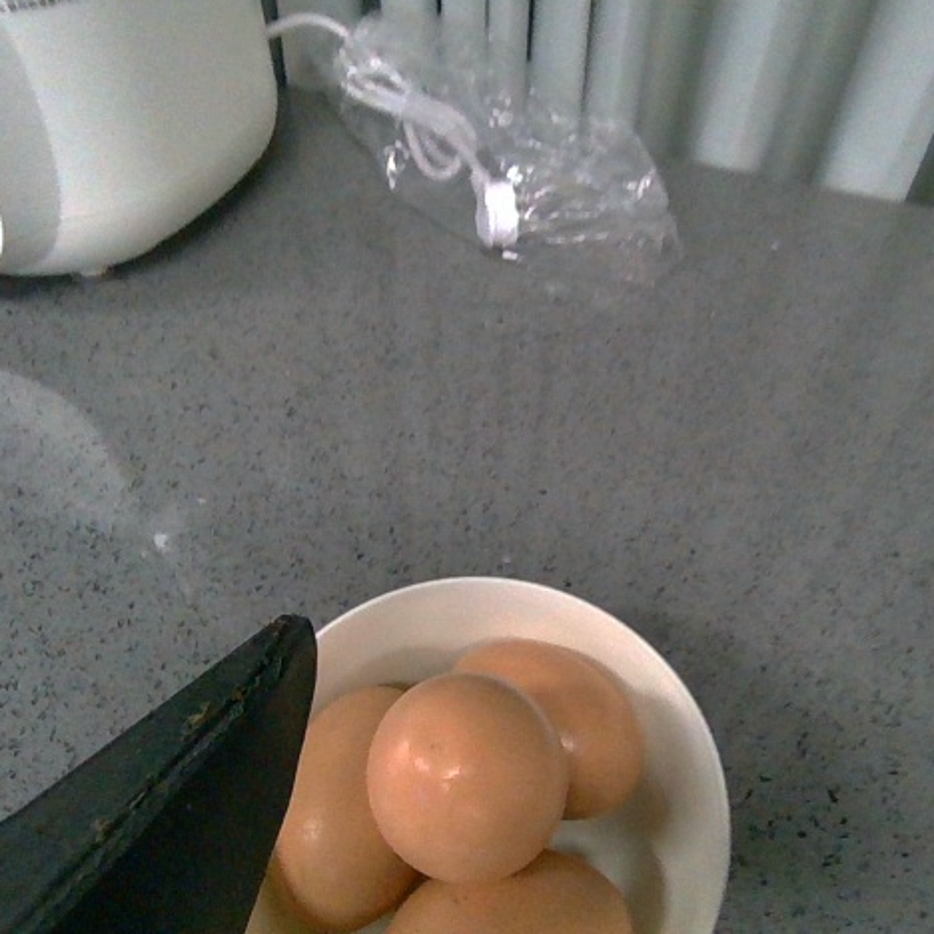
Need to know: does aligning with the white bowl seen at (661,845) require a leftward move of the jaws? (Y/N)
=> N
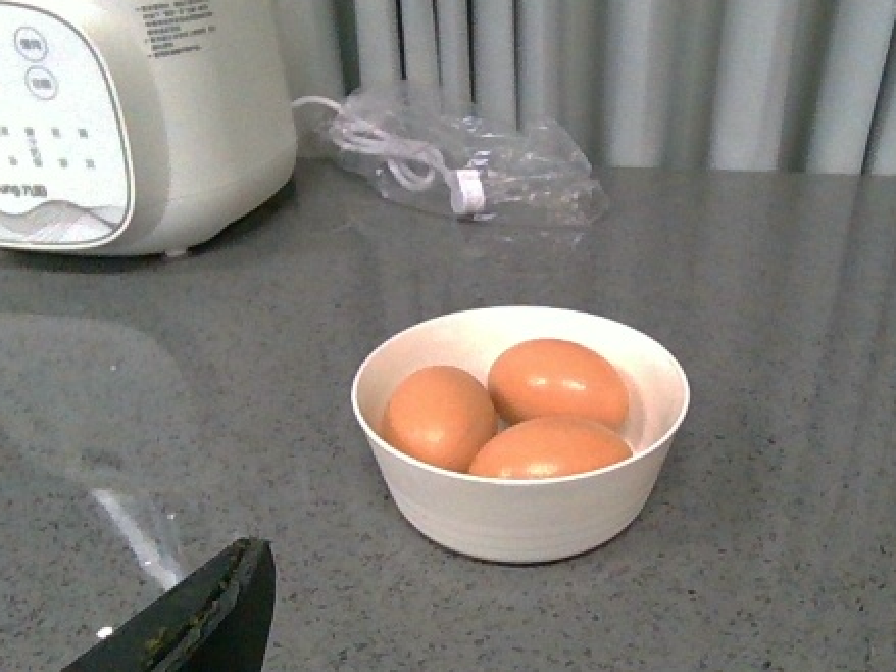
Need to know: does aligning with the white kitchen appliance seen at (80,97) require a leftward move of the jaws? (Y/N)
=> Y
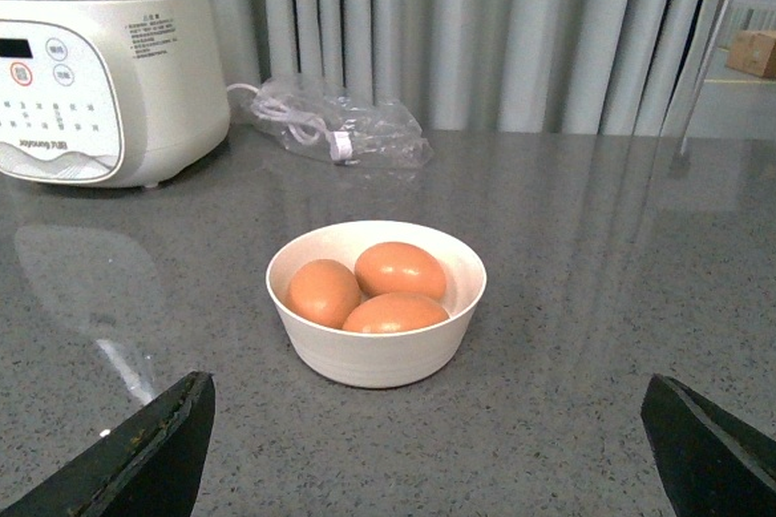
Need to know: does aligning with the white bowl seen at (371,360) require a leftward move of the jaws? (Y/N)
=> Y
